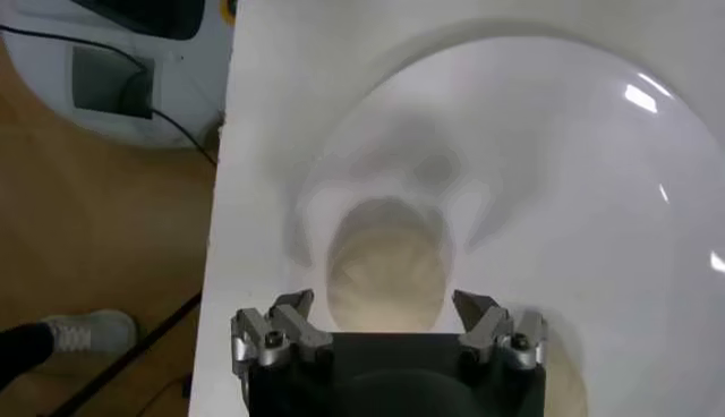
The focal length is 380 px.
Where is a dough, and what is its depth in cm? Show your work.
Location: (386, 281)
Endpoints: (329, 279), (444, 279)
Size in pixels = 444 - 329 = 115 px
Actual size ~ 7.7 cm
Distance = focal length * actual size / size in pixels = 380 * 7.7 / 115 = 25.4 cm
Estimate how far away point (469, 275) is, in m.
0.267
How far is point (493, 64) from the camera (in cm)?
24.6
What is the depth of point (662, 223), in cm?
26.3
